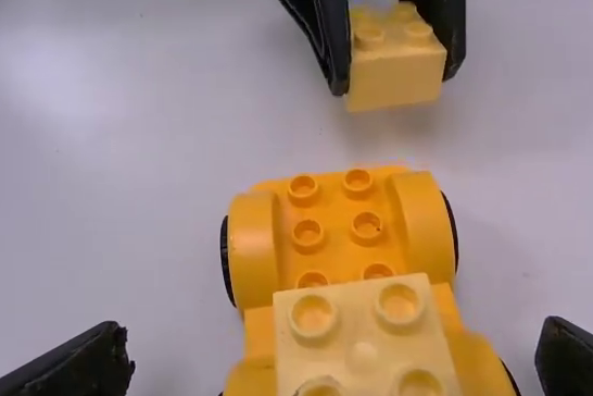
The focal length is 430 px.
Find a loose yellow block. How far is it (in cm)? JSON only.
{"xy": [394, 79], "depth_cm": 13.8}
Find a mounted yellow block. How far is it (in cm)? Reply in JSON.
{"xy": [360, 353], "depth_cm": 7.6}
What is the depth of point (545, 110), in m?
0.174
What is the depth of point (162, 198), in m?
0.156
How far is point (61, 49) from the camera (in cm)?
23.1
